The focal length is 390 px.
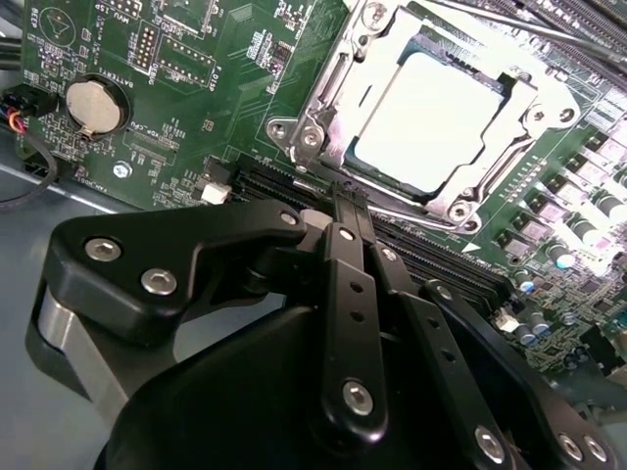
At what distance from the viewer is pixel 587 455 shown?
0.248 feet

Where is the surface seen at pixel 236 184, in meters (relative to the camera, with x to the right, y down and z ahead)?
(-0.030, -0.019, 0.152)

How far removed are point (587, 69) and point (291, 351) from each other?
14.3 cm

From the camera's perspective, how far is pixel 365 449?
0.201ft

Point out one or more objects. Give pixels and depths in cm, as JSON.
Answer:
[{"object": "motherboard", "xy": [197, 59], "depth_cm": 14.0}, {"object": "lowered cpu cover", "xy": [328, 98], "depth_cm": 13.9}]

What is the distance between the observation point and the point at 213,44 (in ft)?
0.45

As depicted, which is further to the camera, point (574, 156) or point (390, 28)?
point (574, 156)

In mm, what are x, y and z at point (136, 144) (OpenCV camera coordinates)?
(-72, -36, 159)

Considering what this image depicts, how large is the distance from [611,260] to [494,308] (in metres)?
0.06

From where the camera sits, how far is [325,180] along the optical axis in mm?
163

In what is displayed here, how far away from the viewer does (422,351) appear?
3.28 inches

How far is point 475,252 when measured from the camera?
18.2 cm

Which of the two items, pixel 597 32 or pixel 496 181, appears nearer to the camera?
pixel 597 32

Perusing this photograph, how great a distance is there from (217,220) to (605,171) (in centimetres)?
15.5

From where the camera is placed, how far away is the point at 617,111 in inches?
5.65

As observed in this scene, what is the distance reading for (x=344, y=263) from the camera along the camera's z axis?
0.325 feet

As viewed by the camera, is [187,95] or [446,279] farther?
[446,279]

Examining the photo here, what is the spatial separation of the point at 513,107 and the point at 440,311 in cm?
8.5
